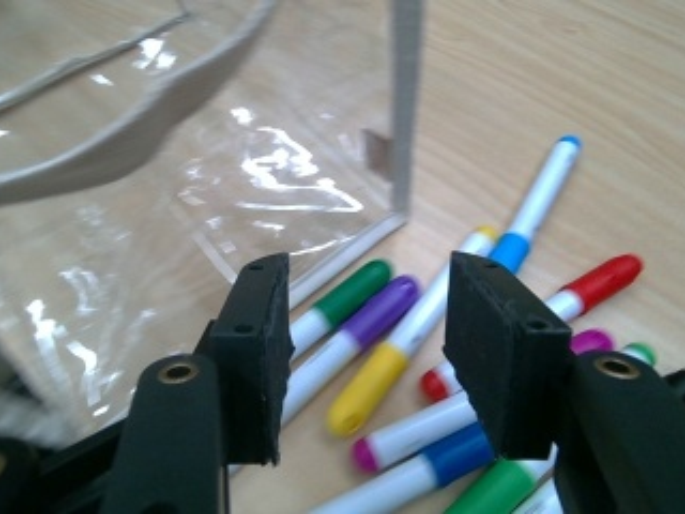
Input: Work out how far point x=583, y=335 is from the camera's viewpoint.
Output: About 227 mm.
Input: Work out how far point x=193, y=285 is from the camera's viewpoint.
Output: About 248 mm.
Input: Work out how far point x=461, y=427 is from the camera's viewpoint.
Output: About 206 mm.
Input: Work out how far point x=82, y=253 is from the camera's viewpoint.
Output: About 255 mm.
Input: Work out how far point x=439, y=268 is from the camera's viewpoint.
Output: About 258 mm.
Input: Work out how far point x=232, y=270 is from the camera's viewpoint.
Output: About 253 mm.
